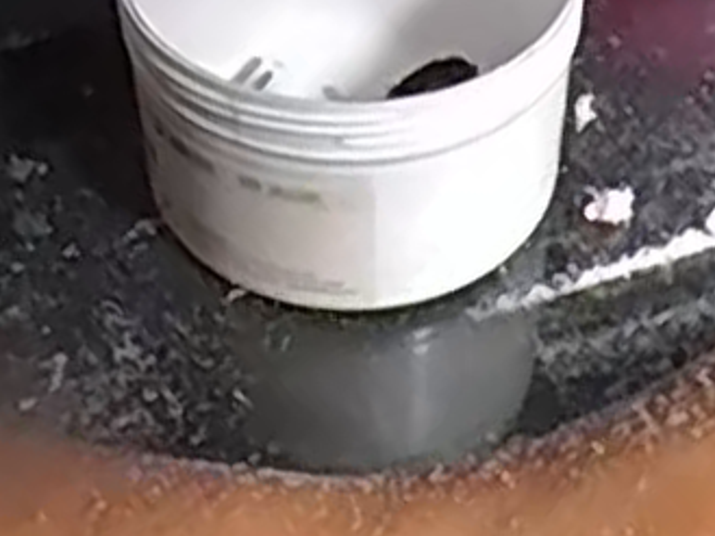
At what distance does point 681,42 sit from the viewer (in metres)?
0.370

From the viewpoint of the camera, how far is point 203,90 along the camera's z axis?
0.274 metres

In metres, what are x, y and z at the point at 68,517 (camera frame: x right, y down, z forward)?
(-0.034, 0.030, 0.182)

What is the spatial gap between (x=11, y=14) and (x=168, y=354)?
0.121 metres

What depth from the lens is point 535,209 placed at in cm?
31.9

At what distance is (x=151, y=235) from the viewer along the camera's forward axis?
32.5cm

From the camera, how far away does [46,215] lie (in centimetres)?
33.1

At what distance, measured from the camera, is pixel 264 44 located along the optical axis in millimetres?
355

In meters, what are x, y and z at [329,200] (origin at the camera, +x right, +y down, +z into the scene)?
(-0.005, -0.013, 0.282)

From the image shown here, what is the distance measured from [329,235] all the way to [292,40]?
0.083 meters

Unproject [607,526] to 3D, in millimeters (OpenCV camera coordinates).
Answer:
(26, 27, 156)

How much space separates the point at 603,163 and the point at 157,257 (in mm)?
101

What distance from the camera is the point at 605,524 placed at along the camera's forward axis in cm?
15.7

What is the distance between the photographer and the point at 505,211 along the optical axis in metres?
0.310

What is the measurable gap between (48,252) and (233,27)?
67 mm

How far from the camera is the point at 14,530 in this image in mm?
181
